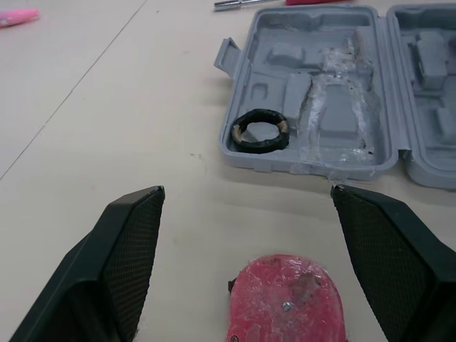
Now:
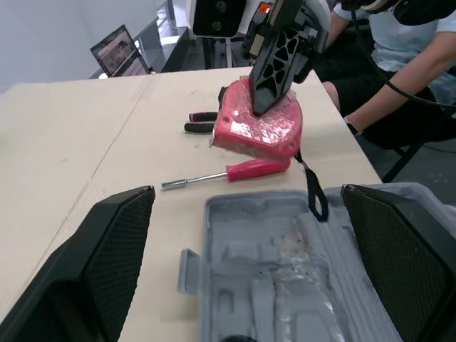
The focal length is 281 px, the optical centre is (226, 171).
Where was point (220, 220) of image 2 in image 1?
[269, 34]
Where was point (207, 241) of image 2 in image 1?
[251, 43]
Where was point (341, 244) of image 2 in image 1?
[397, 54]
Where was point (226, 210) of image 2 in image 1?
[277, 25]
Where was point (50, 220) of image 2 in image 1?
[111, 30]
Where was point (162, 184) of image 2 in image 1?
[215, 4]
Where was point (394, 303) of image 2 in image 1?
on the gripper
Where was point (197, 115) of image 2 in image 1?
out of view
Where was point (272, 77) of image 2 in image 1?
out of view
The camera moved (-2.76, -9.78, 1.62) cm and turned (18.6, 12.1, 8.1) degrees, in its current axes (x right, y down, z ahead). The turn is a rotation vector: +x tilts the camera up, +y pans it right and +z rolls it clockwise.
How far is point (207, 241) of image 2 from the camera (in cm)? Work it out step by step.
In image 1: (251, 43)
Lens distortion: small
With the camera's turn undone = (251, 43) rotated by (-18.6, -12.1, -8.1) degrees = (181, 143)
Disparity in y = 143 − 241 = -98 px
Pixels from centre = 143 − 171 = -28 px
Depth = (focal length × move down − pixels from centre × move ahead) / disparity = (281 × (-9.78) − (-28) × 1.62) / (-98) = (-2748.18 − (-45.36)) / (-98) = -2702.82 / (-98) = 27.6 cm
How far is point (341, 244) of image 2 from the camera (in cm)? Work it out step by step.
In image 1: (397, 54)
Lens distortion: small
With the camera's turn undone = (397, 54) rotated by (-18.6, -12.1, -8.1) degrees = (305, 142)
Disparity in y = 142 − 244 = -102 px
Pixels from centre = 142 − 171 = -29 px
Depth = (focal length × move down − pixels from centre × move ahead) / disparity = (281 × (-9.78) − (-29) × 1.62) / (-102) = (-2748.18 − (-46.98)) / (-102) = -2701.2 / (-102) = 26.5 cm
